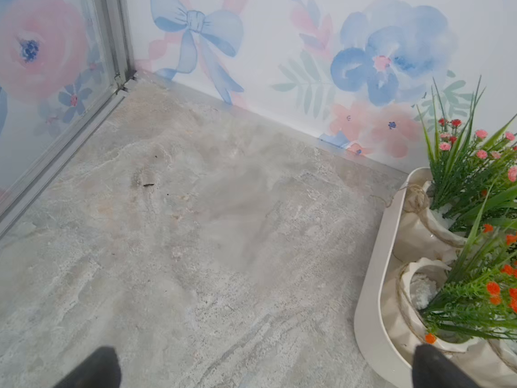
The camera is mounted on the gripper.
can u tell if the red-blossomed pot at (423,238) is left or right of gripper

right

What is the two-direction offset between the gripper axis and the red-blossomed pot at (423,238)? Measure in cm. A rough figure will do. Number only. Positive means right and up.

19, -13

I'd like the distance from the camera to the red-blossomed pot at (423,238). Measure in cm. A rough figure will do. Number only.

36

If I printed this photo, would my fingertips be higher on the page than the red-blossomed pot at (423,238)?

no

